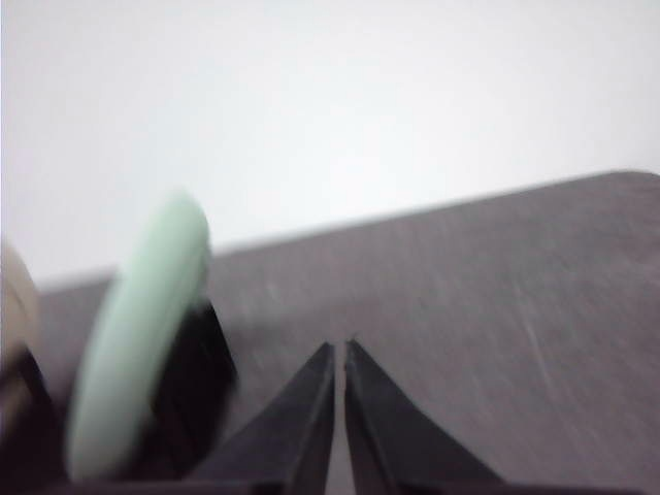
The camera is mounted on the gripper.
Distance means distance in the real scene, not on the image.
Query: Estimate the distance that separates the spot at (199, 257) and the spot at (80, 298).
Result: around 44.0cm
Query: Estimate the distance that separates the spot at (23, 70) and the spot at (567, 43).
Result: around 75.5cm
Query: Estimate the distance that separates the spot at (479, 316) and the spot at (507, 15).
Result: around 44.3cm
Query: What's the z-distance of the spot at (479, 316) from the camera?
Result: around 42.1cm
Query: the depth at the spot at (287, 369)?
Result: around 40.8cm
Query: depth check: the spot at (23, 70) vs the spot at (199, 257), which is farther
Result: the spot at (23, 70)
